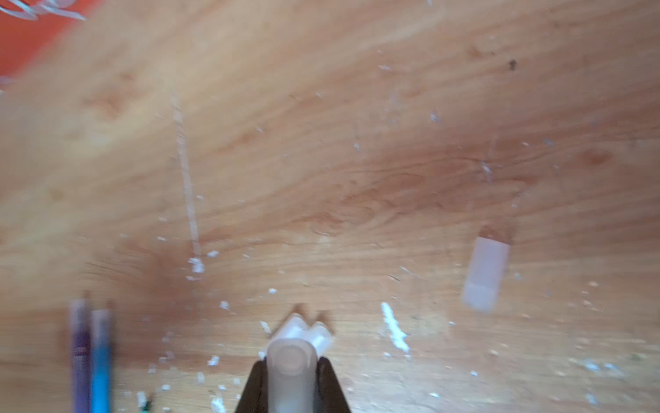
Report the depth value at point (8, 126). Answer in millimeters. 460
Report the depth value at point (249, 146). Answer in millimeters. 251
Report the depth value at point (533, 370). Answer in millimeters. 167
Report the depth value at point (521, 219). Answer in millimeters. 176
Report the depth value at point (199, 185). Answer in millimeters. 268
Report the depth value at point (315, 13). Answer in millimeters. 242
